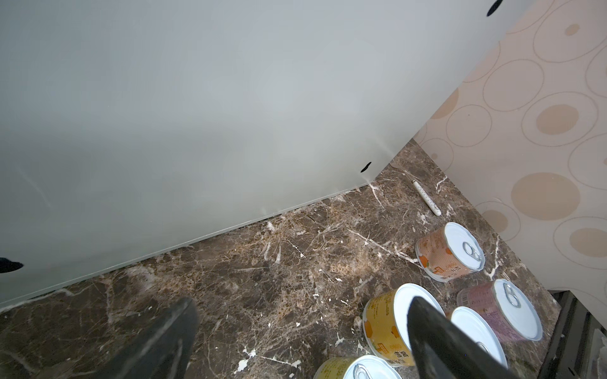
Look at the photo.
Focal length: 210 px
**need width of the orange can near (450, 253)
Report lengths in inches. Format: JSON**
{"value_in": 3.8}

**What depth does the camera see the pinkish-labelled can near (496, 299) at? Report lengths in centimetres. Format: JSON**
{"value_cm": 30.0}

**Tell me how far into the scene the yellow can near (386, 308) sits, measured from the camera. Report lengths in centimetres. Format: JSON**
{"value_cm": 24.3}

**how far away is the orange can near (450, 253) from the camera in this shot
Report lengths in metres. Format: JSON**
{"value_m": 0.321}

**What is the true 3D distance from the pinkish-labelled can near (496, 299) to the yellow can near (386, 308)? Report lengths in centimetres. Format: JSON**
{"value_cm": 18.8}

